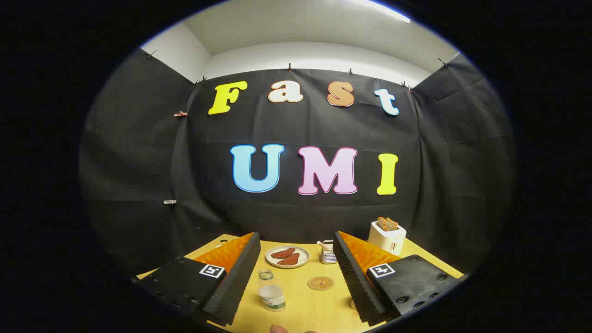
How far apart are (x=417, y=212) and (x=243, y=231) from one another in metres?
1.25

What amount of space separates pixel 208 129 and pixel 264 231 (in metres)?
0.84

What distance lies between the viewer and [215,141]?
0.85m

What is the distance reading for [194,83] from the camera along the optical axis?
0.90 meters

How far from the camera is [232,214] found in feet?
2.70

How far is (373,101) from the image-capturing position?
903 mm

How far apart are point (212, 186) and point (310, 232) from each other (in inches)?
26.57

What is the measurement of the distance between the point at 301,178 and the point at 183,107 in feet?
3.87

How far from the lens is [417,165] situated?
0.88 metres

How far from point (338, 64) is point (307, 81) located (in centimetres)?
43.1

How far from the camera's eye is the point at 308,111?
0.87 m

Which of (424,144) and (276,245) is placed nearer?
(276,245)

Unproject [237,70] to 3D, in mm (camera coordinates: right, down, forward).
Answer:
(-545, -1006, 928)

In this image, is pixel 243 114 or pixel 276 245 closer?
pixel 276 245

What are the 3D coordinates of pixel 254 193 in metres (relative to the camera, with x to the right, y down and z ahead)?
(-0.268, 0.138, 0.832)

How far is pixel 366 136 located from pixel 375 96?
0.41 m

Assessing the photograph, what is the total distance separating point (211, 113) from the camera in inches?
34.22

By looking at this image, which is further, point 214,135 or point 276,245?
point 214,135

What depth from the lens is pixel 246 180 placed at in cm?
83.1

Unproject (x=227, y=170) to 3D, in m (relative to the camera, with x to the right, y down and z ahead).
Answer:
(-0.440, -0.012, 0.839)

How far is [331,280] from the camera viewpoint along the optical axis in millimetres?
384
